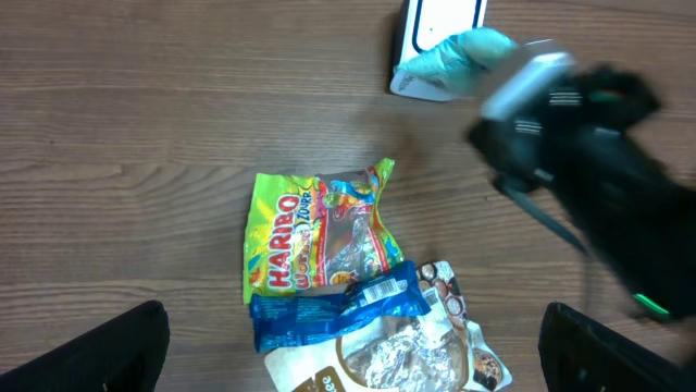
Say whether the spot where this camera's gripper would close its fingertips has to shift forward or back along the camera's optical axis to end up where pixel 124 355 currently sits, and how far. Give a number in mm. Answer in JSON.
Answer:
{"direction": "back", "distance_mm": 20}

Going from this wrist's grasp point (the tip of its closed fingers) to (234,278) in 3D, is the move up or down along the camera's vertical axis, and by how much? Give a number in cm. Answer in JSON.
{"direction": "down", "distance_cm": 5.5}

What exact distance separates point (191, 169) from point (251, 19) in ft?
0.649

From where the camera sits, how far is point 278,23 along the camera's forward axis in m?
0.435

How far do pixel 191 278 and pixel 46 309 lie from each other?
0.139 meters

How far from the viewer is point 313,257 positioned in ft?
1.233

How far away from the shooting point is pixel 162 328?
0.090 metres

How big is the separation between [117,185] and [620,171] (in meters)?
0.441

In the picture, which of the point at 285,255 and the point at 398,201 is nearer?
the point at 285,255

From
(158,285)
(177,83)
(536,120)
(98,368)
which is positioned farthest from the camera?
(177,83)

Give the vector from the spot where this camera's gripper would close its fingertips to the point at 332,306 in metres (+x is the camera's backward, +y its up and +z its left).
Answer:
(-0.283, -0.084, 0.017)

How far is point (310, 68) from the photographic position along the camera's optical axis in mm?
434

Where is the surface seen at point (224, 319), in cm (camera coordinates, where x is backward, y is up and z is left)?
(-37.8, -13.2, 13.4)

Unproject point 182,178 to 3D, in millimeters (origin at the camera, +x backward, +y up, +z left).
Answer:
(-390, 21, 185)

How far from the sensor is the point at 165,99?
1.305 feet

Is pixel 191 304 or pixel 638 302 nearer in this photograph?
pixel 638 302

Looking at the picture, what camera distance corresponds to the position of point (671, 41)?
1.789 ft

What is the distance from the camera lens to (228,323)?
14.89 inches

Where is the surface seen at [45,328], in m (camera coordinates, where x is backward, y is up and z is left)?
(-0.347, -0.130, 0.301)

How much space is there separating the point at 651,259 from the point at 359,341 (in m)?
0.272

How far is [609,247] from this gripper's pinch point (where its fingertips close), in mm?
189

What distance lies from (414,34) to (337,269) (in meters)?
0.270

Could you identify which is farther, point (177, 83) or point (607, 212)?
point (177, 83)

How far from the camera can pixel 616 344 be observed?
0.070 m

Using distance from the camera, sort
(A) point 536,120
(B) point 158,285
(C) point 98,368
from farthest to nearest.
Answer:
1. (B) point 158,285
2. (A) point 536,120
3. (C) point 98,368

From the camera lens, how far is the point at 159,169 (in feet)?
1.268

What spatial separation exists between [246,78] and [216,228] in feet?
0.584
